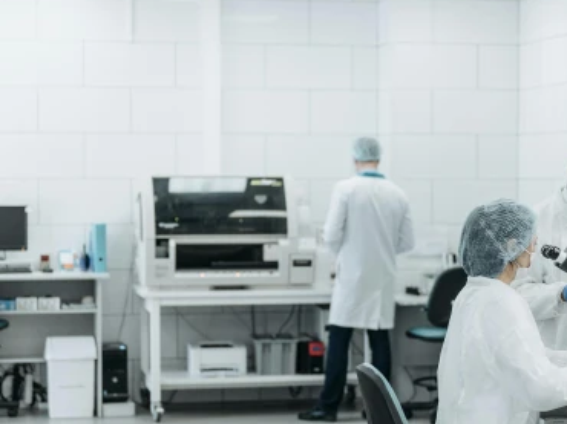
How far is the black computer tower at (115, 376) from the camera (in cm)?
798.4
